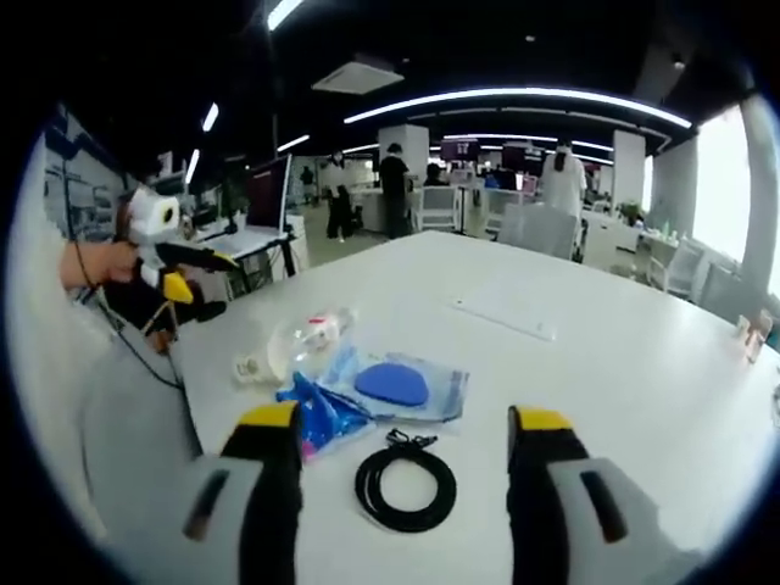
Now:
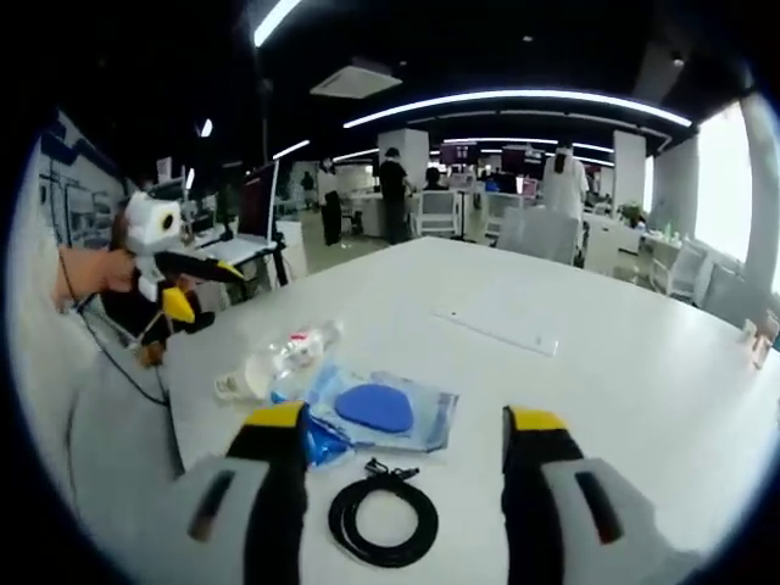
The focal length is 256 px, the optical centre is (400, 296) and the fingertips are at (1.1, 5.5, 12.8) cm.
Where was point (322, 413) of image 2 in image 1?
[342, 390]
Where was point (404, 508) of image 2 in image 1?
[424, 475]
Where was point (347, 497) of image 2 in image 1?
[371, 465]
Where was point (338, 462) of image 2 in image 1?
[359, 434]
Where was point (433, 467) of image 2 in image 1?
[449, 436]
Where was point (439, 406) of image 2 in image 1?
[452, 382]
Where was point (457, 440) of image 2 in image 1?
[470, 412]
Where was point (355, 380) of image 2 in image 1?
[371, 360]
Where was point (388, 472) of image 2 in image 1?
[408, 440]
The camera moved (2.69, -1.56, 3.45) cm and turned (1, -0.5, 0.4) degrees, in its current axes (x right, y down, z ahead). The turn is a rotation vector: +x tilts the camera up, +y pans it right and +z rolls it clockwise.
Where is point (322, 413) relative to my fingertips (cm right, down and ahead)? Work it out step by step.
Match in image 1: (342, 390)
Lens distortion: too large to triangulate
Estimated depth: about 31.6 cm
Right of the camera: about -10.8 cm
Down from the camera: about 16.3 cm
From the fingertips = (right, down, depth) - fingertips = (-10.8, 16.3, 31.6) - (1.1, 5.5, 12.8) = (-11.9, 10.8, 18.8) cm
Would closing now pinch that exact spot? no
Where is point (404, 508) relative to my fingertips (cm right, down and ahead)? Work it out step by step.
Match in image 1: (424, 475)
Lens distortion: too large to triangulate
Estimated depth: about 20.1 cm
Right of the camera: about 0.4 cm
Down from the camera: about 22.5 cm
From the fingertips = (right, down, depth) - fingertips = (0.4, 22.5, 20.1) - (1.1, 5.5, 12.8) = (-0.7, 17.0, 7.3) cm
Would closing now pinch that exact spot? no
